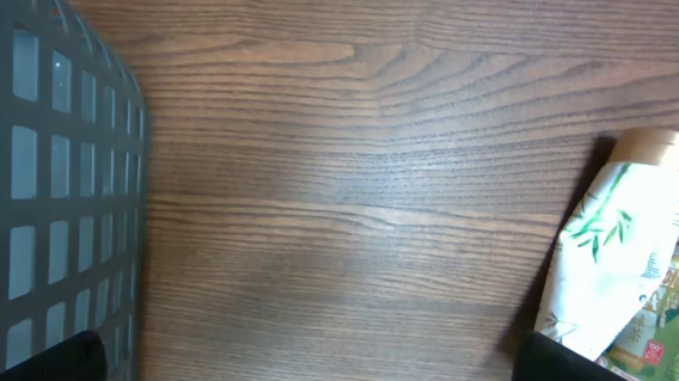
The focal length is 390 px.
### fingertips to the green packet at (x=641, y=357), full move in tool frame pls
right by 238mm, down by 135mm, forward by 128mm

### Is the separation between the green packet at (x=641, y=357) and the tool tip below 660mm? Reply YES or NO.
YES

